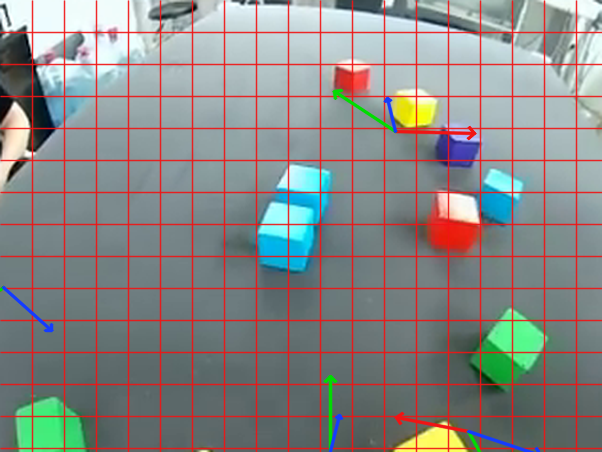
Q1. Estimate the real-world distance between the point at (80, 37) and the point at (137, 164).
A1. The distance is about 2416 millimeters.

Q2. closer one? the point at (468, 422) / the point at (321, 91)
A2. Should be the point at (468, 422).

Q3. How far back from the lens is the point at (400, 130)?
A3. Roughly 397 millimeters from the viewpoint.

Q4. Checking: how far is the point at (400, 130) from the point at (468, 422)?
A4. About 297 millimeters apart.

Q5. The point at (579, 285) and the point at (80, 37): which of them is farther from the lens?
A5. I think the point at (80, 37).

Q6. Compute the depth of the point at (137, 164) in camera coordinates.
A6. Looks like 358 millimeters.

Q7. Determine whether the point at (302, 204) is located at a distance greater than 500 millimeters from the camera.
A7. No

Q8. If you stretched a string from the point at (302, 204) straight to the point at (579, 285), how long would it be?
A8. About 225 millimeters.

